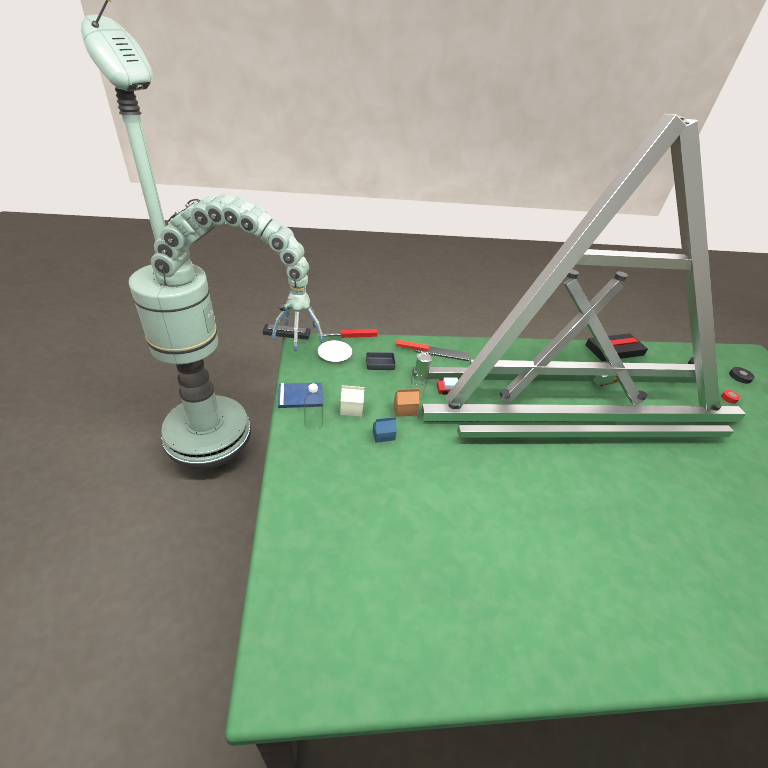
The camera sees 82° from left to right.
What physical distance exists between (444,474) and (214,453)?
1277 millimetres

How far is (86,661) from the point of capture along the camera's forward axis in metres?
1.737

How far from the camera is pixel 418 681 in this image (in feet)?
3.652

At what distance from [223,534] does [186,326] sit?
3.420 feet

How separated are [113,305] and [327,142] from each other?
3.339 m

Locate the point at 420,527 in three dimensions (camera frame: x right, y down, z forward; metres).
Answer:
(0.118, 0.465, 1.436)

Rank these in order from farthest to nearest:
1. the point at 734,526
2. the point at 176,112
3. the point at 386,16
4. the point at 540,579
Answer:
the point at 176,112 > the point at 386,16 > the point at 734,526 > the point at 540,579

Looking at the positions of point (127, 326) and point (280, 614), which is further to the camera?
point (127, 326)

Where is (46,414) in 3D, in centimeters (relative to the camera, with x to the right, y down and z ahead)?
(-201.6, 18.2, 264.5)

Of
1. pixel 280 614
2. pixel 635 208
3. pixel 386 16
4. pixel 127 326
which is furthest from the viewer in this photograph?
pixel 635 208

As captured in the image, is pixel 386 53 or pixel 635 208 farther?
pixel 635 208

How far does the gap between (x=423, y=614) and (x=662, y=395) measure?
61.52 inches

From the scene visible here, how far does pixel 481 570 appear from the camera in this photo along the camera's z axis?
1.346m

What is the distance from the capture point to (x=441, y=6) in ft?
15.285

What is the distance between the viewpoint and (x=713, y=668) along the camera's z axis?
119.8cm

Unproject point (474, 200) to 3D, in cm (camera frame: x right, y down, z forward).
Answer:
(123.5, -250.5, 604.6)

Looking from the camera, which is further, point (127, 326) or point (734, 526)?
point (127, 326)

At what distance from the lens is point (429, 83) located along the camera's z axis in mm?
5106

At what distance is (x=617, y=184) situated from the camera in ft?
4.552

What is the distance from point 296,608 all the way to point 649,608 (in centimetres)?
102.8

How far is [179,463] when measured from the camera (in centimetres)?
226.2

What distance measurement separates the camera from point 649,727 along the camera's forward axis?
1743 mm

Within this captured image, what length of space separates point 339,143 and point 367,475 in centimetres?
509.9
